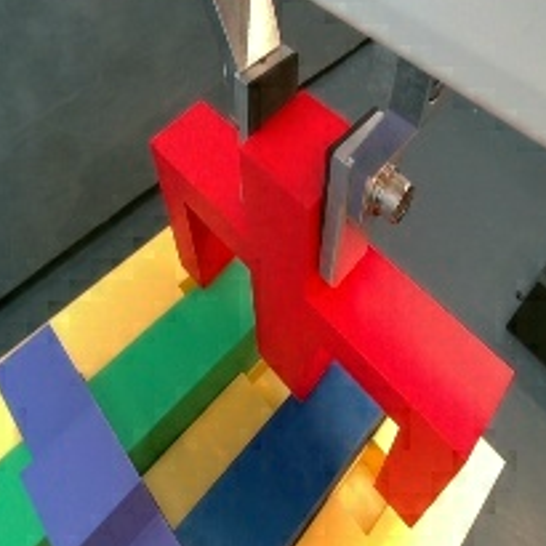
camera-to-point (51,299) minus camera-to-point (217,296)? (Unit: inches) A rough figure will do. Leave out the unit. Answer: 3
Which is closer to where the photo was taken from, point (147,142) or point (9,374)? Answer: point (9,374)
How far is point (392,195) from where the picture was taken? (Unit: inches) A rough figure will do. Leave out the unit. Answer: 4
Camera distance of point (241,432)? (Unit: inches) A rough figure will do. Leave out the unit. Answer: 9
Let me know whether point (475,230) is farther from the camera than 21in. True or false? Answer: false
